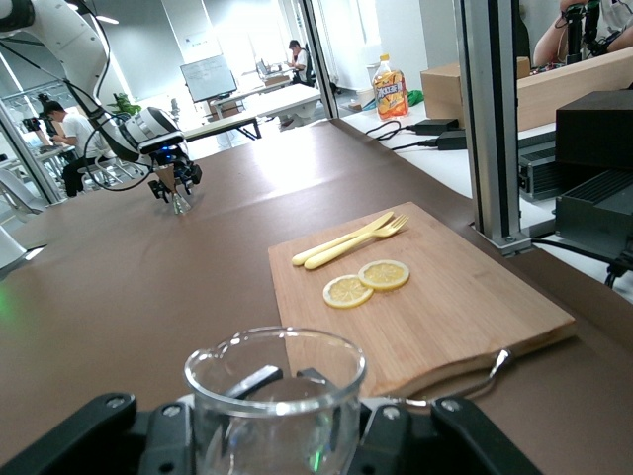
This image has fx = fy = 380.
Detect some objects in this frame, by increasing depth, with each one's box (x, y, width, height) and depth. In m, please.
wooden cutting board: [269, 203, 306, 193], 0.363 m
lemon slice: [323, 275, 51, 34], 0.427 m
lemon slice: [358, 260, 51, 31], 0.433 m
yellow knife: [292, 212, 102, 54], 0.512 m
yellow fork: [304, 215, 104, 54], 0.530 m
cardboard box: [421, 48, 212, 83], 0.805 m
black power adapter: [391, 130, 76, 20], 0.846 m
black power adapter: [405, 119, 54, 17], 0.978 m
orange liquid bottle: [373, 54, 35, 67], 1.227 m

